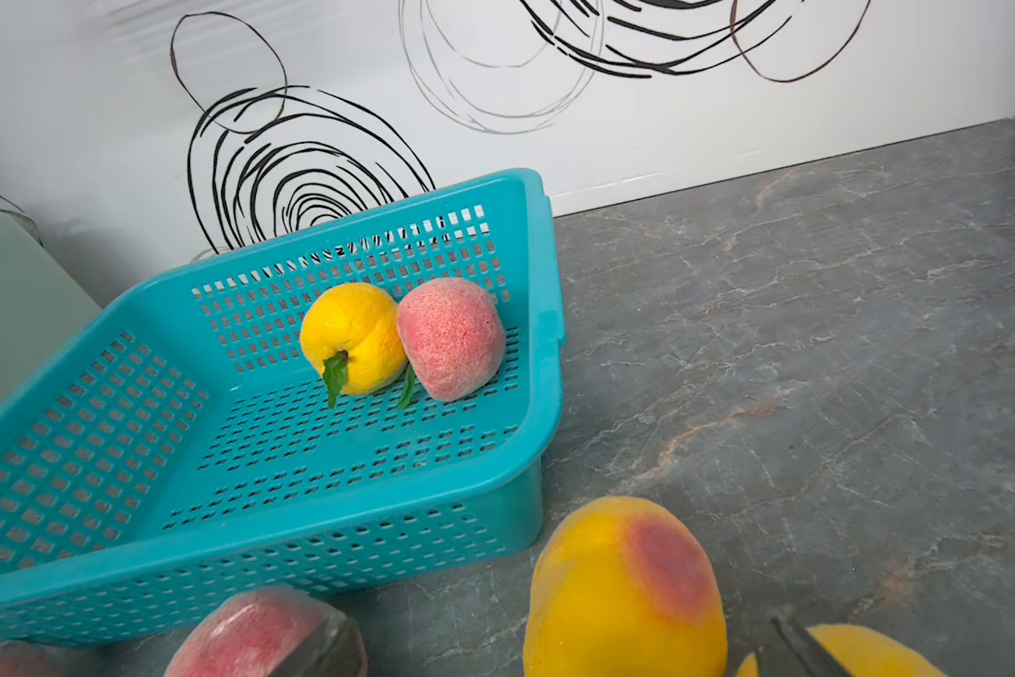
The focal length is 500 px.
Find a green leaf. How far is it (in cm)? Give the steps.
Position in the image: (335, 368)
Opposite edges: (333, 408), (336, 354)
Span in pixels = sqrt((336 - 333)^2 + (408 - 354)^2) = 54 px
Physical span: about 3.6 cm
Distance = focal length * physical span / span in pixels = 500 * 3.6 / 54 = 33.3 cm
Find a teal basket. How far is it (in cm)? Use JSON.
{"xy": [168, 479], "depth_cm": 36.7}
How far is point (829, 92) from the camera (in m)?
0.487
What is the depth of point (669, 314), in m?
0.371
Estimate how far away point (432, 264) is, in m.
0.398
